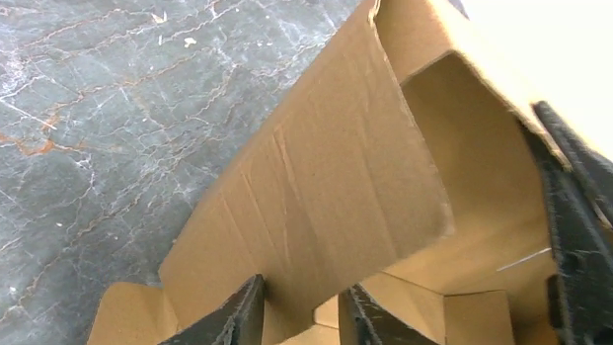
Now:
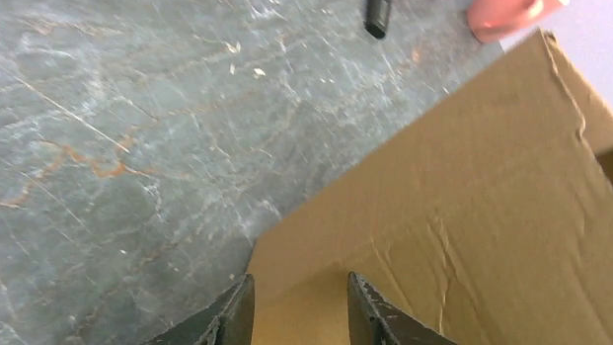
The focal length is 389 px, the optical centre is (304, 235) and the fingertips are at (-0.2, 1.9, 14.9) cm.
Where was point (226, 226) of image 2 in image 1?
[165, 194]
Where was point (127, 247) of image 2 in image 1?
[64, 220]
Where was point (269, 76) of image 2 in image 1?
[201, 44]
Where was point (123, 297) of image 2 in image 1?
[64, 266]
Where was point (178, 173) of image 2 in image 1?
[110, 146]
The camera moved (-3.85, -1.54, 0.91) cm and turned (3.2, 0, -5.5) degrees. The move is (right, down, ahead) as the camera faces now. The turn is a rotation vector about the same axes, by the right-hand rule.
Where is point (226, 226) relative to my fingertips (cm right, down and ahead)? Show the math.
In image 1: (165, 194)
Lens distortion: small
Without the rotation = (165, 194) rotated by (-3.2, 0, 5.5) degrees = (169, 203)
Parallax in x = 169 - 226 = -57 px
Pixels from centre = 169 - 304 = -135 px
Depth = (focal length * move right - pixels from centre * move ahead) / parallax = (389 * (-3.85) - (-135) * 0.91) / (-57) = (-1497.65 - (-122.85)) / (-57) = -1374.8 / (-57) = 24.1 cm
Right of the camera = (x - centre x) * depth / focal length = (226 - 304) * 24.1 / 389 = -4.8 cm
Down from the camera = (y - centre y) * depth / focal length = (226 - 235) * 24.1 / 389 = -0.6 cm
Offset = (right, down, depth) - fingertips = (-4.8, -0.6, 24.1) - (-0.2, 1.9, 14.9) = (-4.6, -2.5, 9.2) cm
Between the fingers? no
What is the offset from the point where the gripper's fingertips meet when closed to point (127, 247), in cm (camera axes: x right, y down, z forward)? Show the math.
In image 1: (64, 220)
Lens distortion: small
Without the rotation = (64, 220) rotated by (-3.2, 0, 5.5) degrees = (66, 219)
Parallax in x = 66 - 127 = -61 px
Pixels from centre = 66 - 304 = -238 px
Depth = (focal length * move right - pixels from centre * move ahead) / parallax = (389 * (-3.85) - (-238) * 0.91) / (-61) = (-1497.65 - (-216.58)) / (-61) = -1281.07 / (-61) = 21.0 cm
Right of the camera = (x - centre x) * depth / focal length = (127 - 304) * 21.0 / 389 = -9.6 cm
Down from the camera = (y - centre y) * depth / focal length = (247 - 235) * 21.0 / 389 = 0.6 cm
Offset = (right, down, depth) - fingertips = (-9.6, 0.6, 21.0) - (-0.2, 1.9, 14.9) = (-9.4, -1.3, 6.1) cm
Between the fingers? no
